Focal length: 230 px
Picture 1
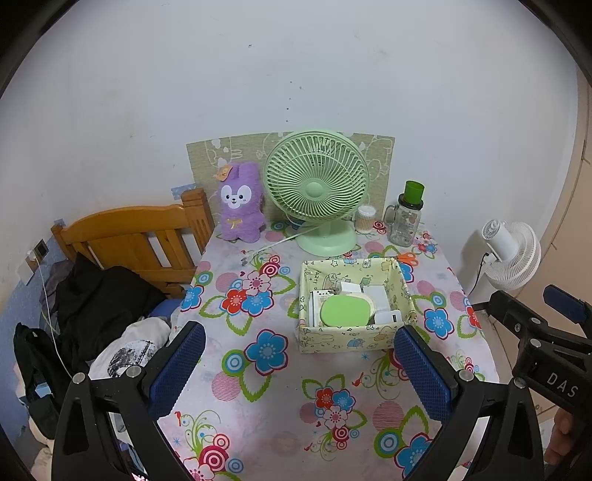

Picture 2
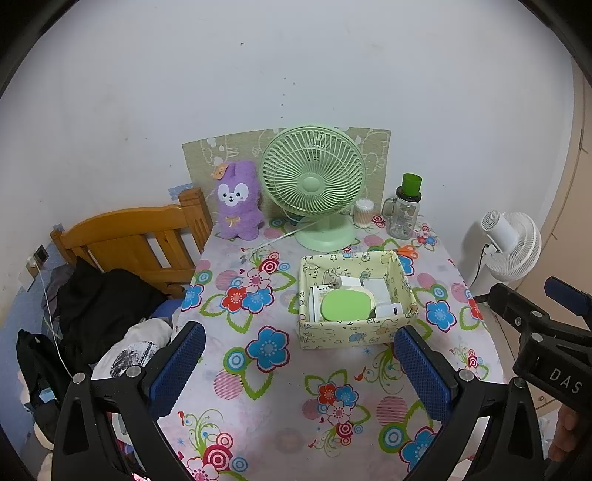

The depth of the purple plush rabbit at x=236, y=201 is 59cm.
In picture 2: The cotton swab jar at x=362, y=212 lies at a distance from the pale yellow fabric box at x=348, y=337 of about 40cm.
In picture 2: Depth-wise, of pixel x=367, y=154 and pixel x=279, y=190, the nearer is pixel x=279, y=190.
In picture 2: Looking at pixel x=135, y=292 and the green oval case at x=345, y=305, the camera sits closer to the green oval case at x=345, y=305.
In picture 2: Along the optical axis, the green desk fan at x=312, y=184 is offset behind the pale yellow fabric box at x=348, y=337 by 6cm.
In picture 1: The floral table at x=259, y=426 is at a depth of 30cm.
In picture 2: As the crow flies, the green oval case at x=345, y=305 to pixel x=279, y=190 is 27cm.
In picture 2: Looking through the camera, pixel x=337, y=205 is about 47cm away.
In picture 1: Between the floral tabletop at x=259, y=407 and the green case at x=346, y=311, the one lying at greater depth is the green case.
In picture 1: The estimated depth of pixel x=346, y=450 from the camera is 26cm.
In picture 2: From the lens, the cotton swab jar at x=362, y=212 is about 64cm away.
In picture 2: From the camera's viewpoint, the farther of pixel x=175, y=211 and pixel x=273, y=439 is pixel x=175, y=211.
